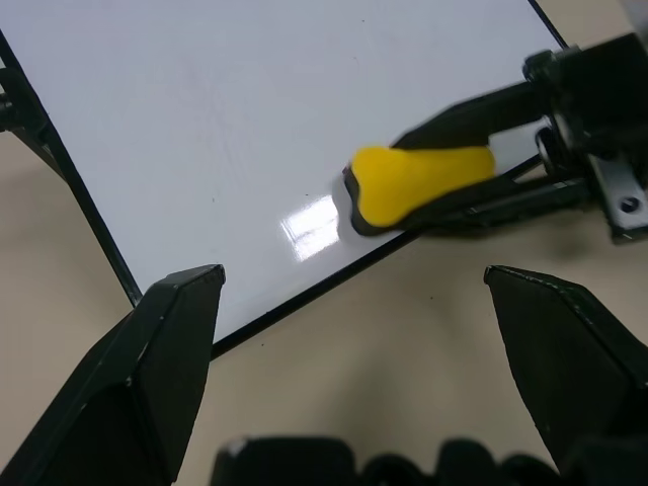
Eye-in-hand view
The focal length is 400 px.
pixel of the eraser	x=419, y=182
